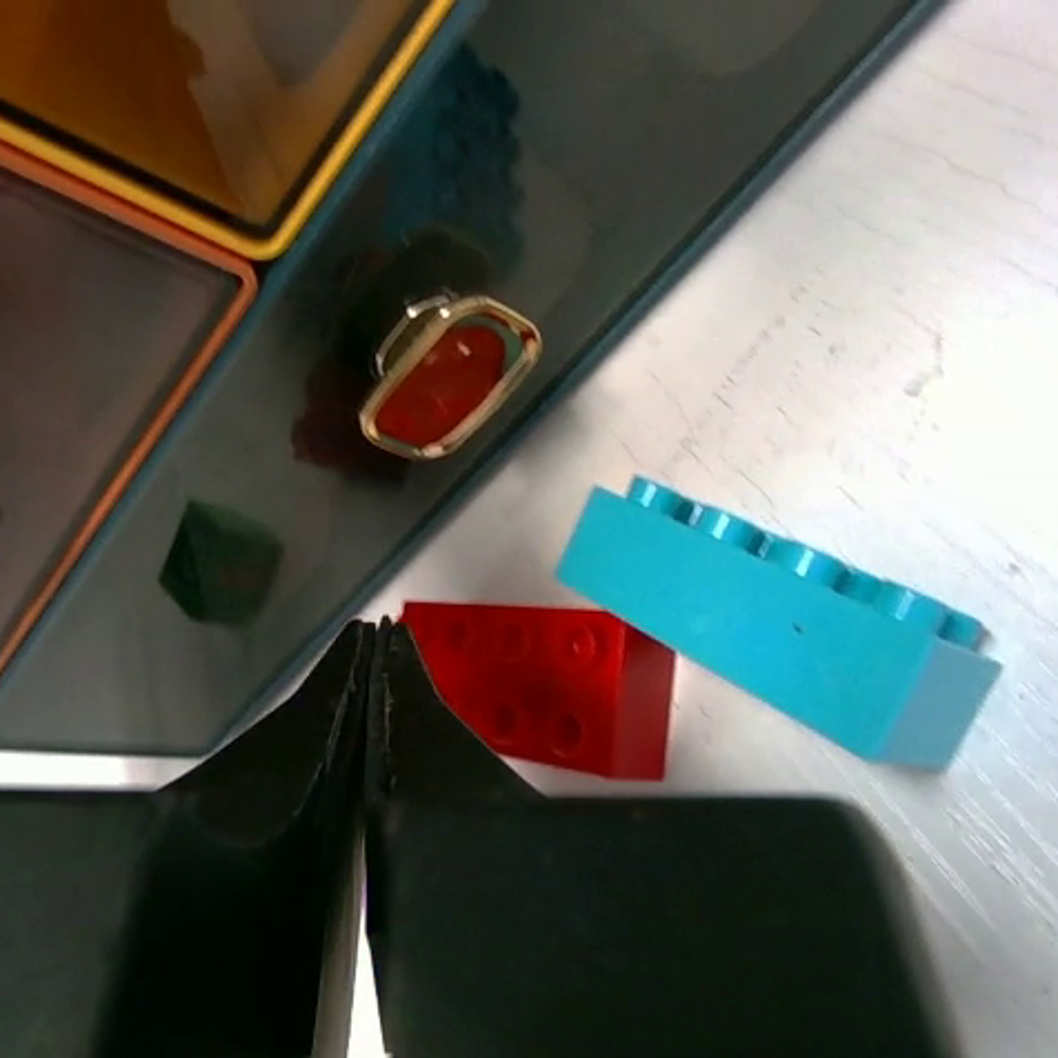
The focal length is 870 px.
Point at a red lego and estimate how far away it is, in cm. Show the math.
Location: (539, 687)
Edge pixels: (526, 762), (542, 607)
Span in the image = sqrt((542 - 526)**2 + (762 - 607)**2) = 156 px
Actual span ~ 3.1 cm
Depth = focal length * actual span / span in the image = 870 * 3.1 / 156 = 17.3 cm
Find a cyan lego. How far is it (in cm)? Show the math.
Location: (783, 625)
Edge pixels: (577, 528), (976, 715)
Span in the image = sqrt((976 - 577)**2 + (715 - 528)**2) = 441 px
Actual span ~ 6.8 cm
Depth = focal length * actual span / span in the image = 870 * 6.8 / 441 = 13.4 cm
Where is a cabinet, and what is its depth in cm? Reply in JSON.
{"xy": [650, 234], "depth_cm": 18.0}
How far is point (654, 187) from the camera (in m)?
0.171
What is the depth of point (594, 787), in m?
0.179
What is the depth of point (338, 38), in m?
0.131
